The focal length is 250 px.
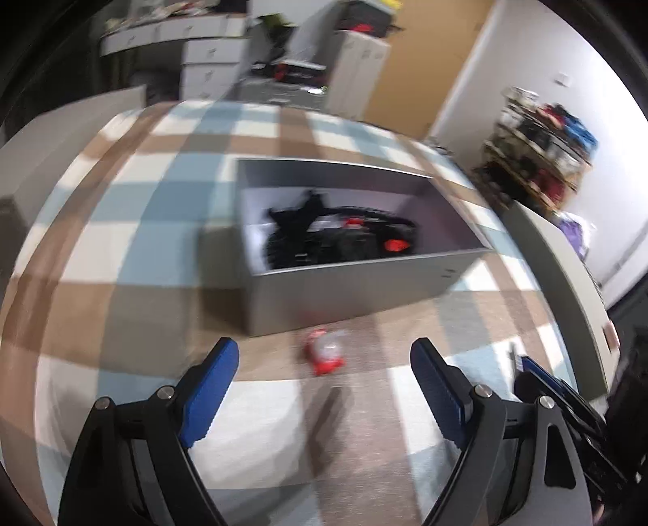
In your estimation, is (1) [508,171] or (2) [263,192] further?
(1) [508,171]

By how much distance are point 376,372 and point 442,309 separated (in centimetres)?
9.5

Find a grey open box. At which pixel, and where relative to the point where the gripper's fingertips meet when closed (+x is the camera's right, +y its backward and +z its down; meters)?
(357, 283), offset (0.018, -0.004, -0.031)

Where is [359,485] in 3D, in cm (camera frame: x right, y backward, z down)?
(2.0, -10.5, 12.1)

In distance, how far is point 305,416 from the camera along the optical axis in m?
0.125

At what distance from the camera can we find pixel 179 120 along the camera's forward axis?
288 millimetres

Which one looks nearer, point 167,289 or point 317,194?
point 167,289

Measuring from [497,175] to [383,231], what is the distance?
1657 millimetres

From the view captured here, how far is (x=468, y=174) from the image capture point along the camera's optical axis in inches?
63.18

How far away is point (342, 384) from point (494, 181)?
1708 mm

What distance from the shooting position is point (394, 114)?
1.818 meters

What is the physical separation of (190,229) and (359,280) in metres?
0.140

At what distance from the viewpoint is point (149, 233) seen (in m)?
0.163

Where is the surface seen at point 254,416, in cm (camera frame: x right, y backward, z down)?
(-3.8, -11.7, 7.6)

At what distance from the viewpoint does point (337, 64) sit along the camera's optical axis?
103.9 cm

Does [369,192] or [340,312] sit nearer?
[340,312]

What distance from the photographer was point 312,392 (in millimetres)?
135

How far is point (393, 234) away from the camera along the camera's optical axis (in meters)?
0.176
